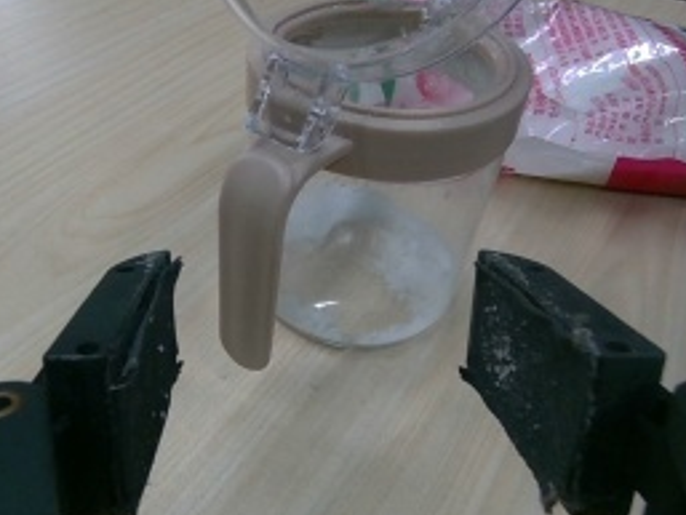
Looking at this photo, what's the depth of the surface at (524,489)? 0.18 m
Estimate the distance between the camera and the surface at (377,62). 0.13 m
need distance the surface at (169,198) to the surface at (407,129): 0.14 m
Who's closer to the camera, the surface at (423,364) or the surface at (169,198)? The surface at (423,364)
